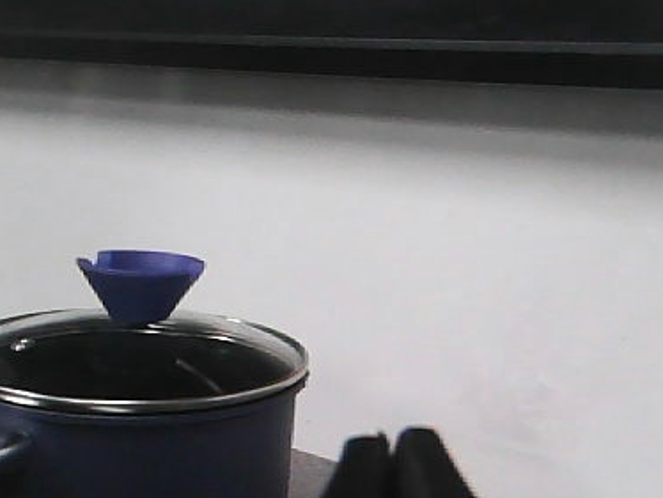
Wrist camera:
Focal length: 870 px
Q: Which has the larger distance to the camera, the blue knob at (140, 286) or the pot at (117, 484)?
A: It's the blue knob.
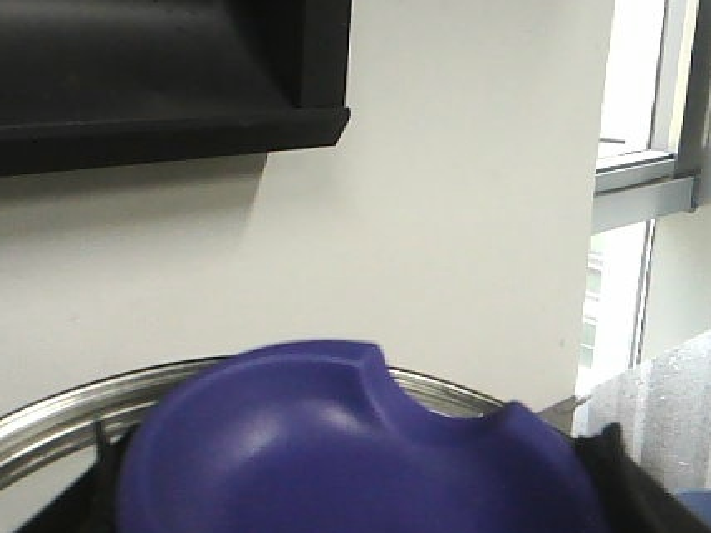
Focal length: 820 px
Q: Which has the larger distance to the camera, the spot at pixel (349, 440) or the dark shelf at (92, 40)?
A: It's the dark shelf at (92, 40).
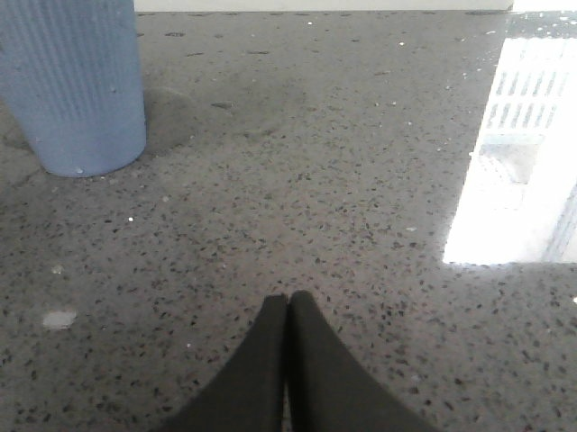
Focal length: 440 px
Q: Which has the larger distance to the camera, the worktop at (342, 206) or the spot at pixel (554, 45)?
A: It's the spot at pixel (554, 45).
